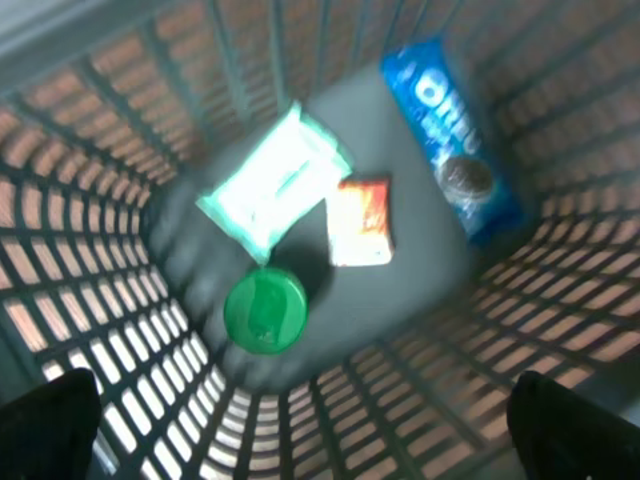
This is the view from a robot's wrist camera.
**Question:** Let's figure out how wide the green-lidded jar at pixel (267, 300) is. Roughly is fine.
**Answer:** 6 cm.

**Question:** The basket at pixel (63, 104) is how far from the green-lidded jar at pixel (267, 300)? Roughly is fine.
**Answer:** 19 cm.

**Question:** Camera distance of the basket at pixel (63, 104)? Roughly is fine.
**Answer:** 22 cm.

